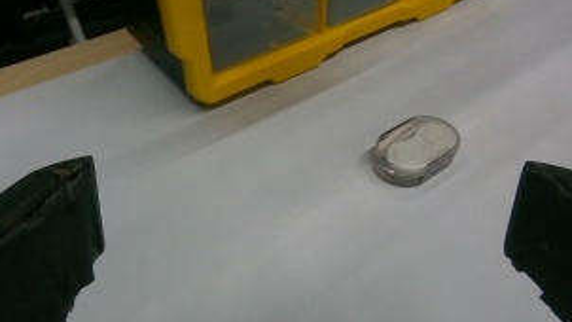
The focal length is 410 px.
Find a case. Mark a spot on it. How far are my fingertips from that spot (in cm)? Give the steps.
Where the fingertips would meet: pixel (300, 186), depth ~ 11.4 cm
Case: pixel (415, 150), depth ~ 27.4 cm
Forward = object depth - fingertip depth = 27.4 - 11.4 = 16.0 cm
Right of the fingertips ~ 9.1 cm
Down from the fingertips ~ -1.3 cm
Total distance = sqrt(forward**2 + right**2 + down**2) = sqrt(16.0**2 + 9.1**2 + (-1.3)**2) = 18.5 cm
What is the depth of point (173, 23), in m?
0.279
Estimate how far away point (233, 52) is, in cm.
33.0
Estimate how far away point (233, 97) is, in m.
0.354
